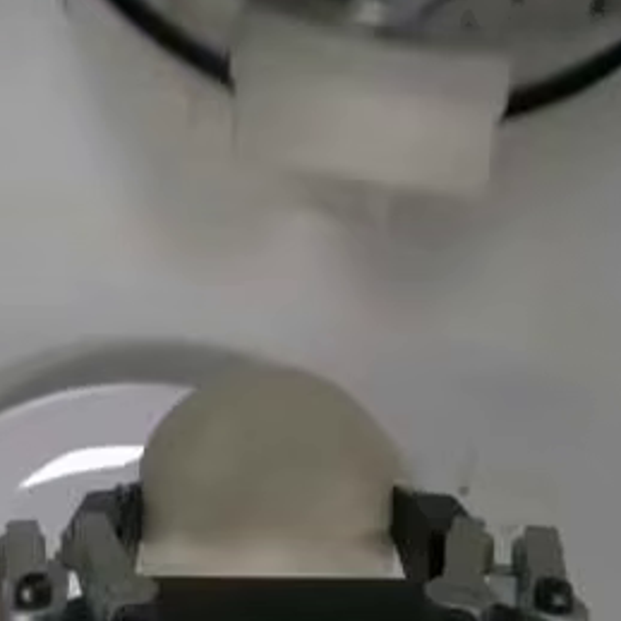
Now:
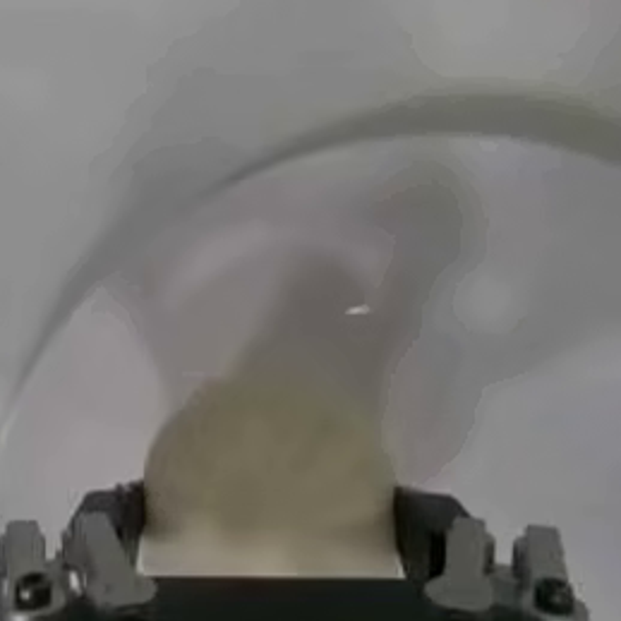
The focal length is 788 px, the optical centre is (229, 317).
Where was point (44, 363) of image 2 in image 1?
out of view
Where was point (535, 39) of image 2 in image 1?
[172, 304]
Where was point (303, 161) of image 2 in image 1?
[12, 407]
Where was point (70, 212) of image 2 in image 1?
out of view
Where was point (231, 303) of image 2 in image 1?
out of view
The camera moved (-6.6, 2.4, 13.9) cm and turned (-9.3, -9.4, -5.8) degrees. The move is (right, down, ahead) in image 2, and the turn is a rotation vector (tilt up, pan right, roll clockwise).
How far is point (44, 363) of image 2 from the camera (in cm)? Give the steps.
Match in image 1: out of view, so can't triangulate
Depth by eye ≈ 26.3 cm
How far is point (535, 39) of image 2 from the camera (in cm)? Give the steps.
Match in image 1: (172, 304)
Lens distortion: small
Corrected for the turn = (172, 304) rotated by (9.3, 9.4, 5.8) degrees = (310, 175)
Disparity in x = 310 − 535 = -225 px
Pixels from centre = 310 − 229 = 81 px
Depth = (focal length × move right − pixels from centre × move ahead) ÷ disparity = (788 × (-6.6) − 81 × 13.9) ÷ (-225) = (-5200.8 − 1125.9) ÷ (-225) = -6326.7 ÷ (-225) = 28.1 cm
